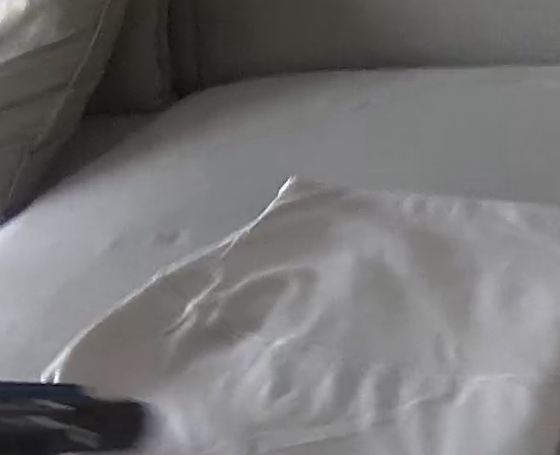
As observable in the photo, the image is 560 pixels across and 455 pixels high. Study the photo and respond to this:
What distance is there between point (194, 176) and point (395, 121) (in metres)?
0.176

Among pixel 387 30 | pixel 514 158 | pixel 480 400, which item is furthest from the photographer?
pixel 387 30

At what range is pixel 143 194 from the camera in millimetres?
557

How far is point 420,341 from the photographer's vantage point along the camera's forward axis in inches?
10.25

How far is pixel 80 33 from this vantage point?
0.740m

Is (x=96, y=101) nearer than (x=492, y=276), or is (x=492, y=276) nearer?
(x=492, y=276)

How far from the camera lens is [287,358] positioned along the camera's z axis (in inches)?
10.71

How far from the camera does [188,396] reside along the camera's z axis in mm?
269

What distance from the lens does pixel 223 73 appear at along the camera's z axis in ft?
2.939

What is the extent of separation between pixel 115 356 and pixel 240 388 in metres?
0.080

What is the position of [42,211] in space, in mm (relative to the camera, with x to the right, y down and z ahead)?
(-246, -25, 627)

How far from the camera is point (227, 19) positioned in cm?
87.0

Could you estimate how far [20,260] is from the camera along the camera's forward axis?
53.2 centimetres

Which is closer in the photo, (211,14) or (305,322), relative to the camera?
(305,322)

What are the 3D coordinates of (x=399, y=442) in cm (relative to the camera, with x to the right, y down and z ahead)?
(4.2, 7.6, 21.3)

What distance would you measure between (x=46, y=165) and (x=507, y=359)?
2.055 feet

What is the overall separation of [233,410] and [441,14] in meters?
0.553

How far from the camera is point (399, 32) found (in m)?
0.703

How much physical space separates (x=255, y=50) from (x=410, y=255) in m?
0.601

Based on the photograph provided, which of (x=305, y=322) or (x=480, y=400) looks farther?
(x=305, y=322)

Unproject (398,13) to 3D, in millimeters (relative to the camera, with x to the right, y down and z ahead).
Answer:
(128, -253, 699)

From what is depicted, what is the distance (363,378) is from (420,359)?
25 mm

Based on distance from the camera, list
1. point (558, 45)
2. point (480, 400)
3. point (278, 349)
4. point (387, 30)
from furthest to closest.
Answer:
point (387, 30) → point (558, 45) → point (278, 349) → point (480, 400)
